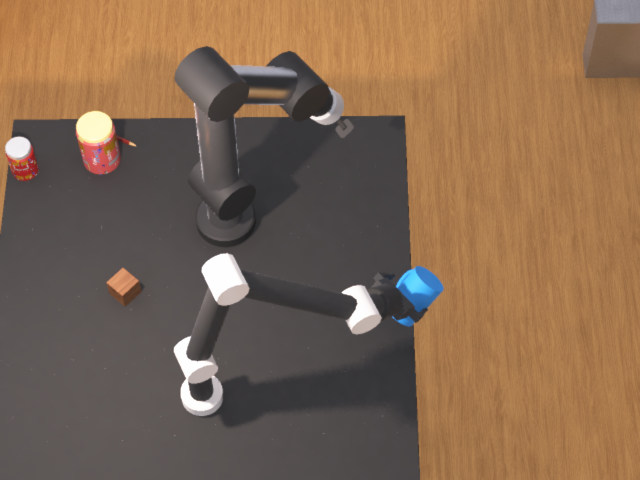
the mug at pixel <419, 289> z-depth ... 3.34 m
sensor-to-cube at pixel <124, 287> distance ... 3.44 m
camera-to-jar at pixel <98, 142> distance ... 3.54 m
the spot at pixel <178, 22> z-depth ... 5.07 m
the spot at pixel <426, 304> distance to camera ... 3.36 m
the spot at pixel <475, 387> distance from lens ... 4.38 m
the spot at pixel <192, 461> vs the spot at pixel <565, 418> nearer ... the spot at pixel <192, 461>
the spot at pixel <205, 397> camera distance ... 3.30 m
